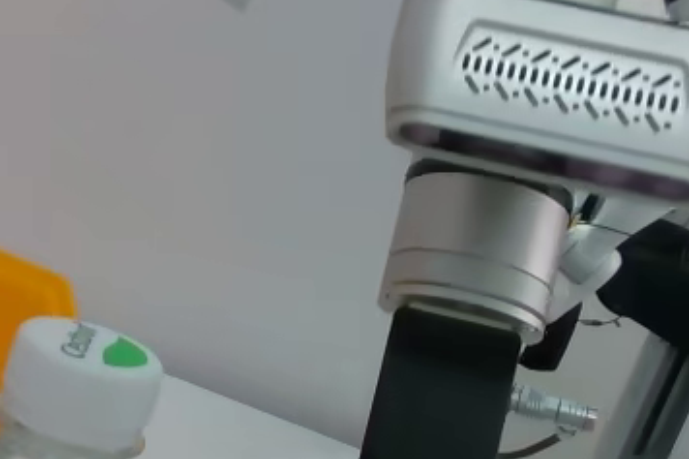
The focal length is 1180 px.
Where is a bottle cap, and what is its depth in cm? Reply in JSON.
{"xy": [80, 384], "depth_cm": 23.0}
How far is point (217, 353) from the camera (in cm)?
85.6
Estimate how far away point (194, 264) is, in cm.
84.3
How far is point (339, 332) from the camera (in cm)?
83.9
